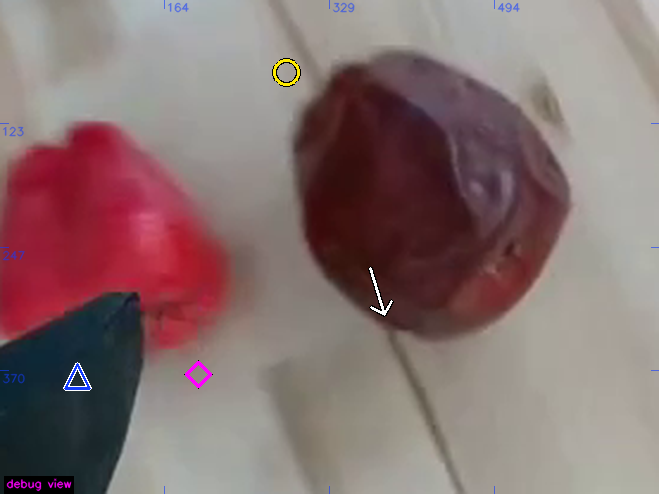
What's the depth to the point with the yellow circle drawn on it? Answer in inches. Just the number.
11.1
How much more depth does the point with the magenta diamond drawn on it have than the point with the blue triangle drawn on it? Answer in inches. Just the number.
7.0
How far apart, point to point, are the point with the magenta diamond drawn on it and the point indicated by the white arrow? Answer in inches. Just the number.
3.3
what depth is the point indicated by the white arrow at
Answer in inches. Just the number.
8.4
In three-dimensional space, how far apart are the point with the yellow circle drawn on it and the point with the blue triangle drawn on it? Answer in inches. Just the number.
8.2
